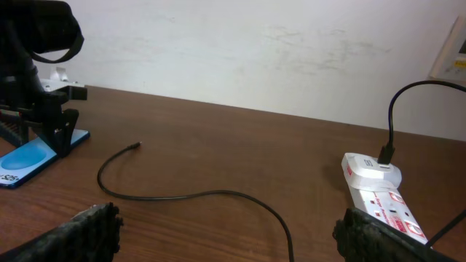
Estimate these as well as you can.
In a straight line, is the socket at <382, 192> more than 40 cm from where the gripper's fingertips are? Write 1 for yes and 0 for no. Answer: 0
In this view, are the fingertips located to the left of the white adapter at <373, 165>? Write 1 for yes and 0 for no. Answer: 1
